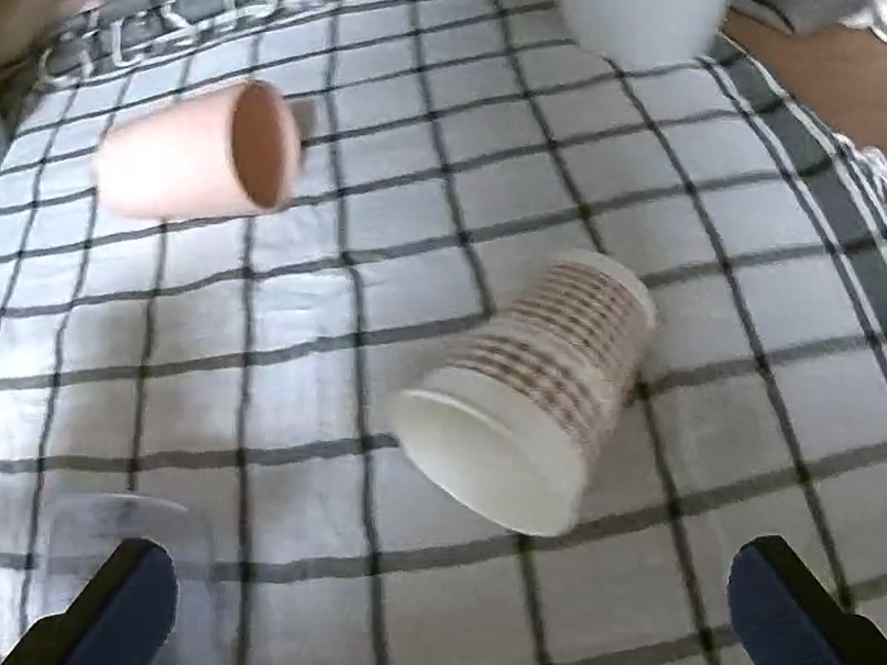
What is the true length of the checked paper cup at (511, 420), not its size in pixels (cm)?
10.4cm

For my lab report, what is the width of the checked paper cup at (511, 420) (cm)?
5.7cm

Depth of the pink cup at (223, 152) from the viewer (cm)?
31.0cm

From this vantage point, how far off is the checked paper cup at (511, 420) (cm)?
20.3cm

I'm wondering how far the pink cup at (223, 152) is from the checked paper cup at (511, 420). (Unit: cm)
20.5cm

